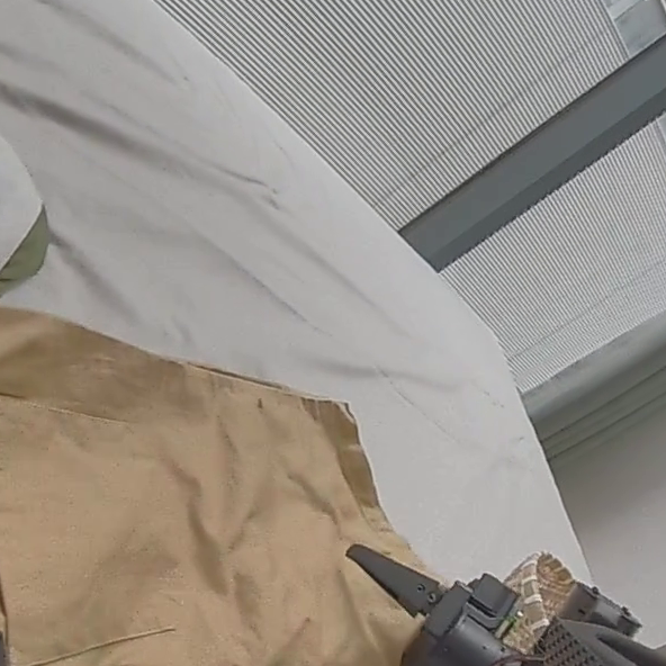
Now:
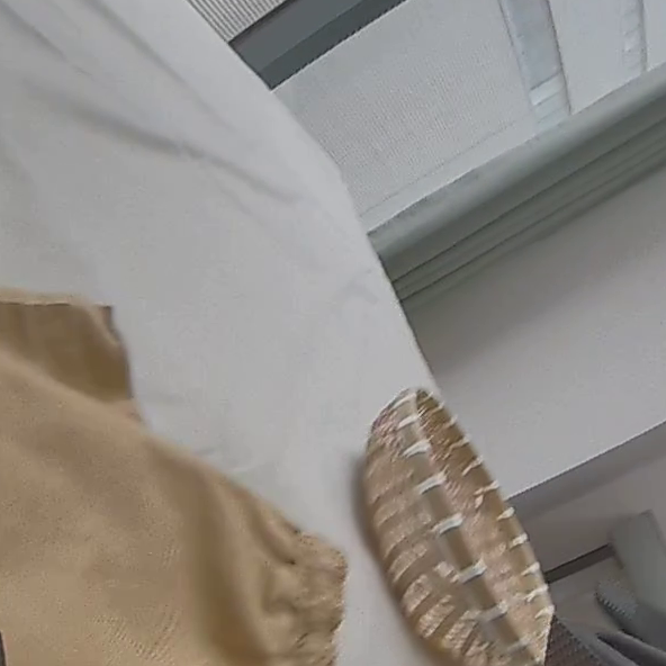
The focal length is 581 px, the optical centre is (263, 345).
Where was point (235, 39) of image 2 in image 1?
[411, 224]
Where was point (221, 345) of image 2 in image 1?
[409, 521]
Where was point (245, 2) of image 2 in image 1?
[423, 184]
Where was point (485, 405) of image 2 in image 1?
[643, 555]
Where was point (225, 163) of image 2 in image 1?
[411, 370]
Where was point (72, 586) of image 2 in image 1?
[342, 652]
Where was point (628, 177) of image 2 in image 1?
out of view
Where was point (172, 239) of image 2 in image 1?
[379, 447]
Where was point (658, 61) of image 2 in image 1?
out of view
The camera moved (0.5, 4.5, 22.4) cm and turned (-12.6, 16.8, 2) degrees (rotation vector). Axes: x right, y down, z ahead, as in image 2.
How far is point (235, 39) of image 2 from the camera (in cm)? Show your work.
In image 1: (411, 224)
Lens distortion: too large to triangulate
Estimated depth ≈ 129.0 cm
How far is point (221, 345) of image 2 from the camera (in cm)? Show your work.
In image 1: (409, 521)
Lens distortion: too large to triangulate
Estimated depth ≈ 39.3 cm
